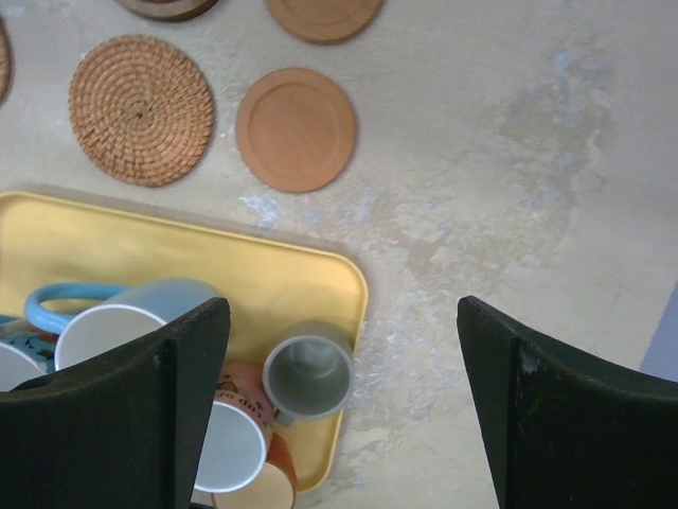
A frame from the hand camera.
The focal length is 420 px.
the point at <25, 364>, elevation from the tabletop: 107 millimeters
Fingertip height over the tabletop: 188 millimeters
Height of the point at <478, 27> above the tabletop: 0 millimeters
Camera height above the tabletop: 331 millimeters
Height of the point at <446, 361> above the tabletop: 0 millimeters
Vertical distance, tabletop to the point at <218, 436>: 78 millimeters
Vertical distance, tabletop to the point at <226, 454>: 80 millimeters
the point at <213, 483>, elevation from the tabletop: 89 millimeters
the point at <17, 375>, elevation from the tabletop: 106 millimeters
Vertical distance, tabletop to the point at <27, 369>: 107 millimeters
